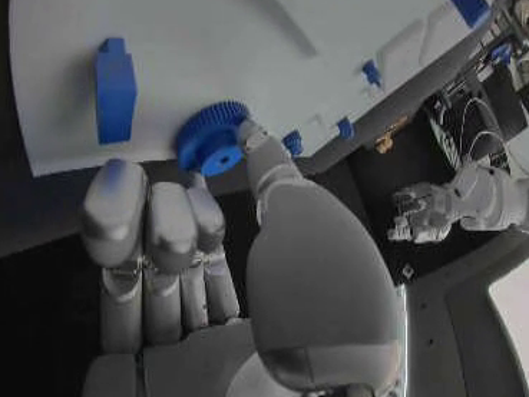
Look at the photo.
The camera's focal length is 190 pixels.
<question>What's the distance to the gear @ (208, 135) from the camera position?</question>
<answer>Around 0.117 meters</answer>
